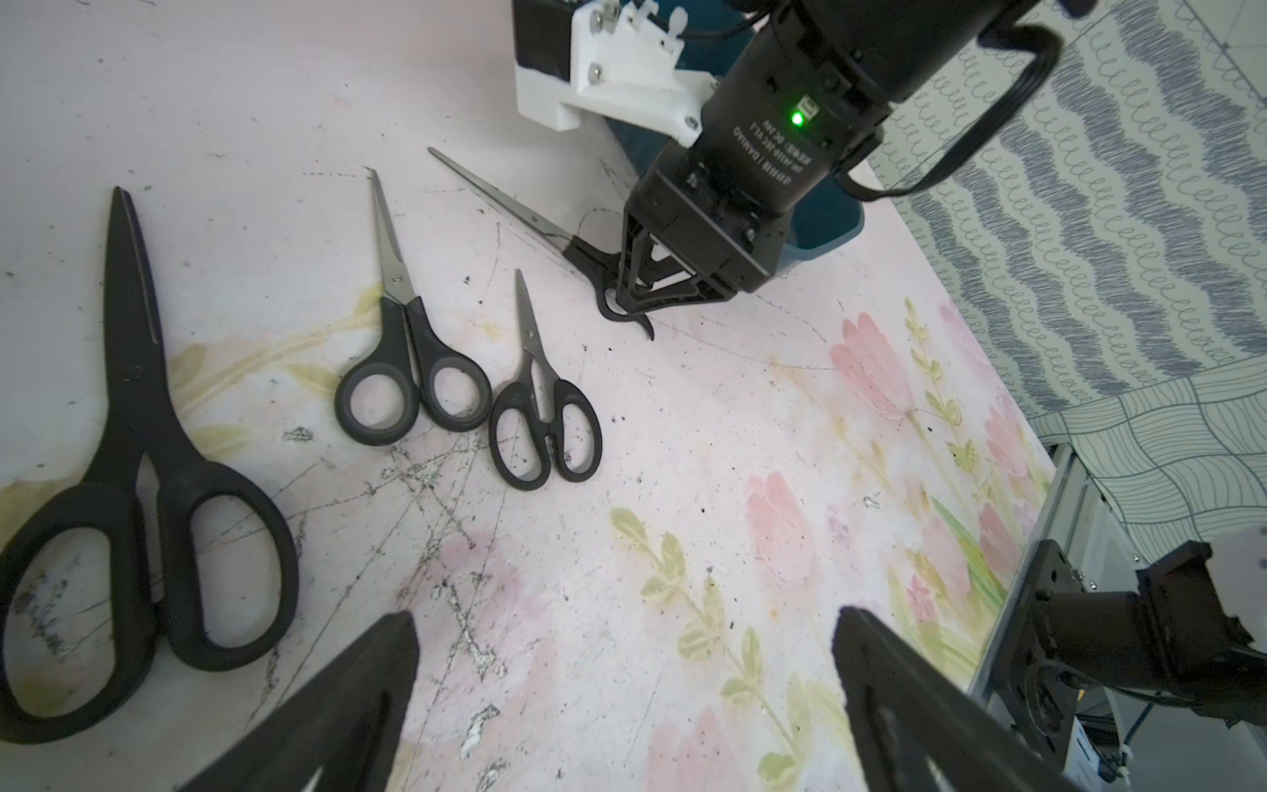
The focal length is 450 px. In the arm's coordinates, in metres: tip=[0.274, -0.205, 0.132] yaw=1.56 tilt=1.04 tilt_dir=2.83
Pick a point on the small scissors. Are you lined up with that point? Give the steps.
Small scissors: pixel (517, 397)
Spot straight below the gripper: (500, 640)
Gap right in the picture ≈ -0.007 m (measured in the arm's xy plane; from this camera angle, the point appears right of the landing spot)
Gap up in the picture ≈ 0.101 m
Picture right, in the arm's axes = (cos(yaw), sin(yaw)) = (cos(1.56), sin(1.56)) = (0.011, 1.000)
Picture up, in the arm's axes = (-sin(yaw), cos(yaw)) = (-1.000, 0.011)
Move = gap right × picture right + gap up × picture up = -0.007 × (0.011, 1.000) + 0.101 × (-1.000, 0.011) = (-0.101, -0.006) m
Target = tip + move = (0.274, -0.205) + (-0.101, -0.006) = (0.173, -0.211) m
Length of the move = √((-0.101)² + (-0.006)²) = 0.101 m
Lined up (within 0.02 m)? 0.101 ≥ 0.02, so no
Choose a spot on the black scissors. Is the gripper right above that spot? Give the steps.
Black scissors: pixel (99, 504)
Spot straight below the gripper: (500, 640)
Gap right in the picture ≈ -0.132 m
Gap up in the picture ≈ 0.034 m
Picture right, in the arm's axes = (cos(yaw), sin(yaw)) = (cos(1.56), sin(1.56)) = (0.011, 1.000)
Picture up, in the arm's axes = (-sin(yaw), cos(yaw)) = (-1.000, 0.011)
Move = gap right × picture right + gap up × picture up = -0.132 × (0.011, 1.000) + 0.034 × (-1.000, 0.011) = (-0.035, -0.132) m
Target = tip + move = (0.274, -0.205) + (-0.035, -0.132) = (0.239, -0.337) m
Length of the move = √((-0.035)² + (-0.132)²) = 0.137 m
Lined up (within 0.02 m)? 0.137 ≥ 0.02, so no
